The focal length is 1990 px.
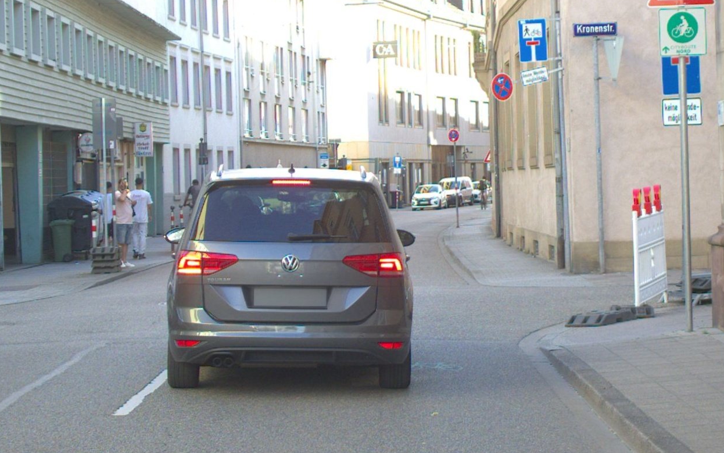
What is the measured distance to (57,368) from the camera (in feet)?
53.4

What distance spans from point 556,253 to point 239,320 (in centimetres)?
2176

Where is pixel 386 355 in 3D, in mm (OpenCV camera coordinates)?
(171, 876, 13635)

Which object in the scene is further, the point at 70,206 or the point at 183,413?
the point at 70,206

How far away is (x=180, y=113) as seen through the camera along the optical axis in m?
63.9

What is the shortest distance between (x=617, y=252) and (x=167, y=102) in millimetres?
33645

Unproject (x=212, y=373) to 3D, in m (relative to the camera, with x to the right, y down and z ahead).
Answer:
(-1.03, 1.01, 13.76)

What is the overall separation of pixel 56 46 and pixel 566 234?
14041 mm

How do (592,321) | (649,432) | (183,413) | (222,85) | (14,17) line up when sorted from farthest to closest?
1. (222,85)
2. (14,17)
3. (592,321)
4. (183,413)
5. (649,432)

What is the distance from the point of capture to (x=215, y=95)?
73.0m

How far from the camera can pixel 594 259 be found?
29.6m

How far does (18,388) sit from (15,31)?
80.6ft

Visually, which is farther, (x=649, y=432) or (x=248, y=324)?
(x=248, y=324)

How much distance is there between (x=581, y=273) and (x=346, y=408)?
16.8 m

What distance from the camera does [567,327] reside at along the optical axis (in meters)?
20.5

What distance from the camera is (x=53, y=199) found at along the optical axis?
144 ft

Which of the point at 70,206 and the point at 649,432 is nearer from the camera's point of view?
the point at 649,432

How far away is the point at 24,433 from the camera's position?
1215cm

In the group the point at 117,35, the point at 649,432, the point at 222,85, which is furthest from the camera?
the point at 222,85

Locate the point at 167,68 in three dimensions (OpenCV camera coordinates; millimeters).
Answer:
(-5983, -4809, 60990)

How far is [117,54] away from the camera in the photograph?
168 ft

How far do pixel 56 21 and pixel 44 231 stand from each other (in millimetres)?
4660

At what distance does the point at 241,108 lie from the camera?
77488 mm
